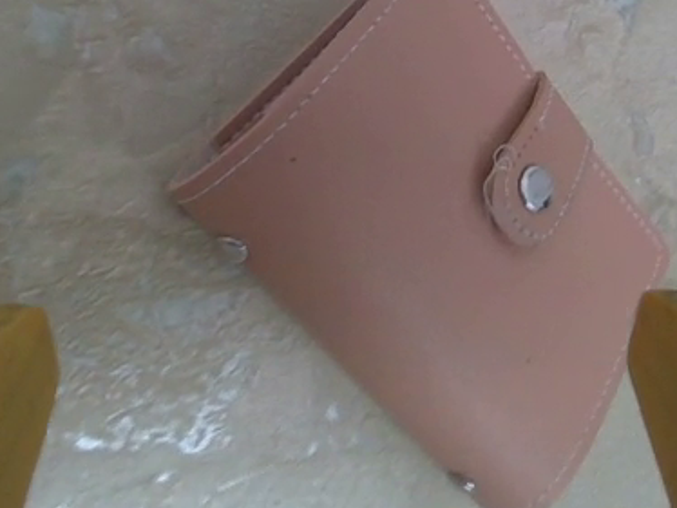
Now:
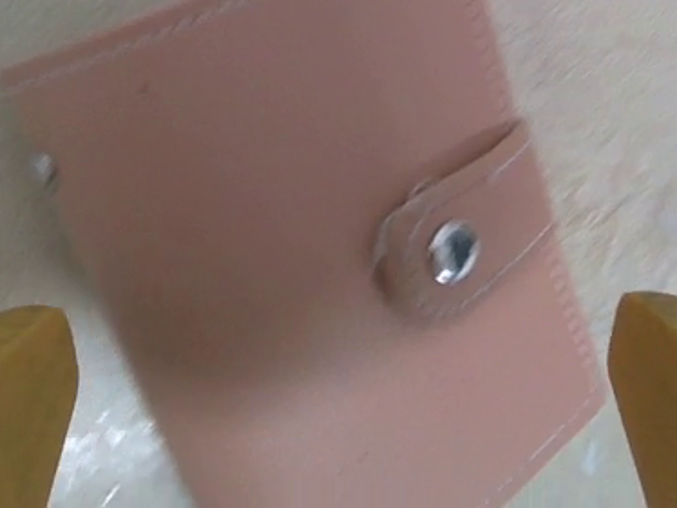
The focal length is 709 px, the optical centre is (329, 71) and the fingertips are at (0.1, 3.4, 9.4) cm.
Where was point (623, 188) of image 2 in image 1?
out of view
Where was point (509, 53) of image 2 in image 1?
[674, 99]
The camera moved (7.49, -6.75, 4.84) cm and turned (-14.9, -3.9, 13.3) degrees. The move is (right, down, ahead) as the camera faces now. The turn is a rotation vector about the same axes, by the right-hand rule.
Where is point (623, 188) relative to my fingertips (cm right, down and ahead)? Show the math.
In image 1: out of view, so can't triangulate
Depth ≈ 16.4 cm
Right of the camera = (x - centre x) × depth / focal length = (623 - 329) × 16.4 / 709 = 6.8 cm
Down from the camera = (y - centre y) × depth / focal length = (188 - 71) × 16.4 / 709 = 2.7 cm
Offset = (right, down, depth) - fingertips = (6.8, 2.7, 16.4) - (0.1, 3.4, 9.4) = (6.7, -0.7, 7.0) cm
Is that point where the fingertips would close? no
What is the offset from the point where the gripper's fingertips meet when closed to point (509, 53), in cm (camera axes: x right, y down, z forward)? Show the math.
In image 1: (674, 99)
Lens distortion: small
With the camera's turn undone = (674, 99) rotated by (14.9, 3.9, -13.3) degrees = (726, -183)
Shift in y = -183 - 53 = -236 px
Pixels from centre = -183 - 71 = -254 px
Depth = (focal length × move down - pixels from centre × move ahead) / shift = (709 × (-6.75) - (-254) × 4.84) / (-236) = (-4785.75 - (-1229.36)) / (-236) = -3556.39 / (-236) = 15.1 cm
Right of the camera = (x - centre x) × depth / focal length = (509 - 329) × 15.1 / 709 = 3.8 cm
Down from the camera = (y - centre y) × depth / focal length = (53 - 71) × 15.1 / 709 = -0.4 cm
Offset = (right, down, depth) - fingertips = (3.8, -0.4, 15.1) - (0.1, 3.4, 9.4) = (3.7, -3.8, 5.7) cm
Is that point where the fingertips would close? no
